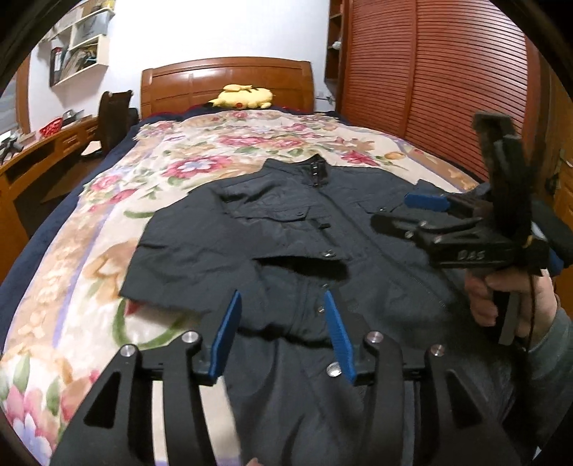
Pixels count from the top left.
**Question:** Depth estimate for pixel (x=337, y=379), please. I need it in centimetres. No need to be exact.
**Answer:** 15

**Question:** State how much farther from the camera pixel (x=236, y=84) is than pixel (x=354, y=235). I need it in centimetres. No need to be exact.
**Answer:** 107

**Question:** depth from camera for pixel (x=465, y=255)
I need it in centimetres. No need to be exact.
**Answer:** 11

**Question:** Pixel (x=205, y=211) further away than pixel (x=182, y=365)?
**Answer:** yes

**Question:** What depth would a depth sensor at the camera report for pixel (x=116, y=313)? I need it in centimetres. No need to be exact.
**Answer:** 20

**Question:** How much distance lies between pixel (x=205, y=211) and pixel (x=116, y=313), point to point? I need it in centimetres. No need to be exact.
**Answer:** 20

